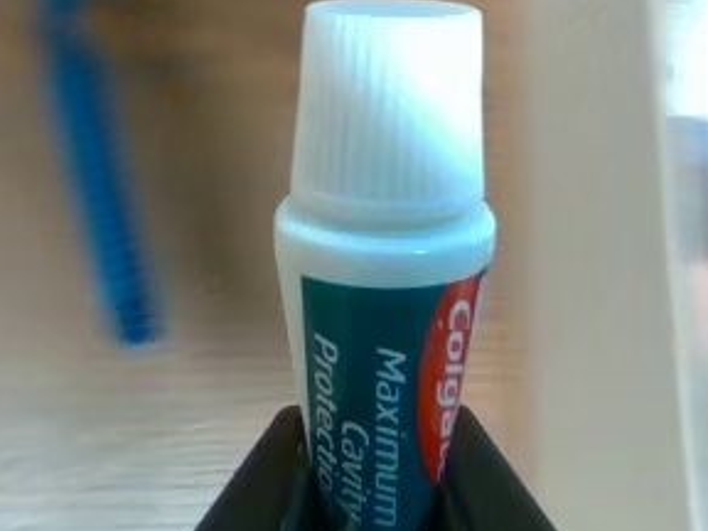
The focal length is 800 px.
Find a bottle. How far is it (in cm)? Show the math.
Location: (382, 215)
Edges: (283, 301), (480, 301)
Span in pixels = 480 - 283 = 197 px
Real span ~ 1.8 cm
Distance from the camera = focal length * real span / span in pixels = 800 * 1.8 / 197 = 7.3 cm
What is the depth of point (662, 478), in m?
0.191
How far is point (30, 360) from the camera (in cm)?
22.3
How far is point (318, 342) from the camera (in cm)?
7.1
